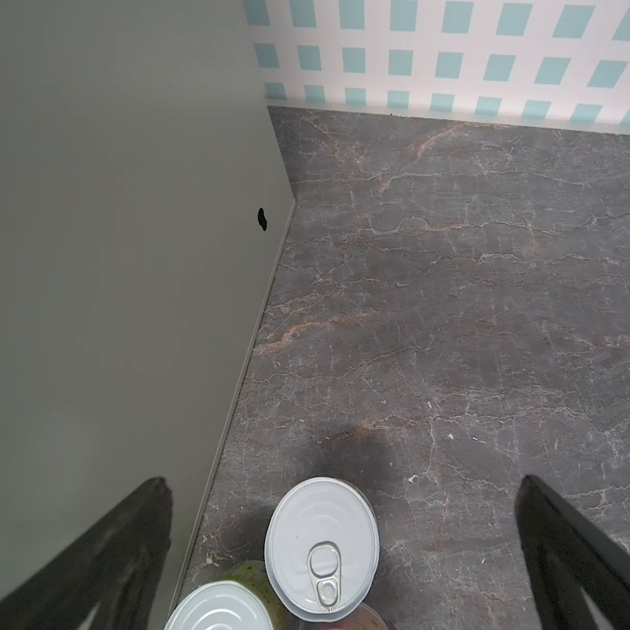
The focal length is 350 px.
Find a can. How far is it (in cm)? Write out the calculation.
Location: (322, 543)
Edges: (265, 549), (379, 549)
Apparent span = 379 − 265 = 114 px
Real span ≈ 7.5 cm
Depth = focal length × real span ÷ apparent span = 350 × 7.5 ÷ 114 = 23.0 cm
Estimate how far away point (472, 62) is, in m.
0.431
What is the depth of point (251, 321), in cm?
33.9
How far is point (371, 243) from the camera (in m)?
0.390
